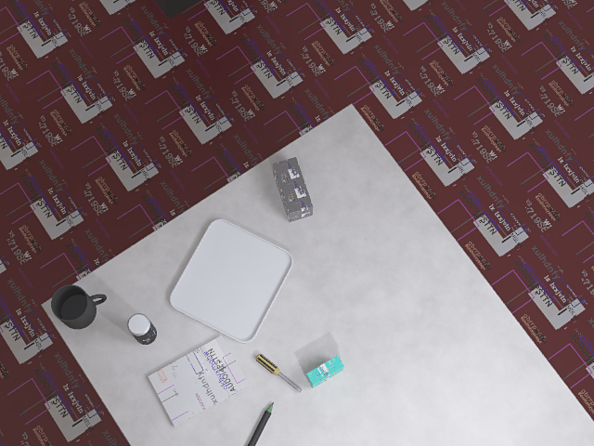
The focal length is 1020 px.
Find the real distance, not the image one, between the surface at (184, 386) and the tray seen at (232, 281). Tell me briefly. roughly 0.9 feet
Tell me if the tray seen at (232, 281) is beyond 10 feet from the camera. no
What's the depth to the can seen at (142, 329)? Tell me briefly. Approximately 7.7 feet.
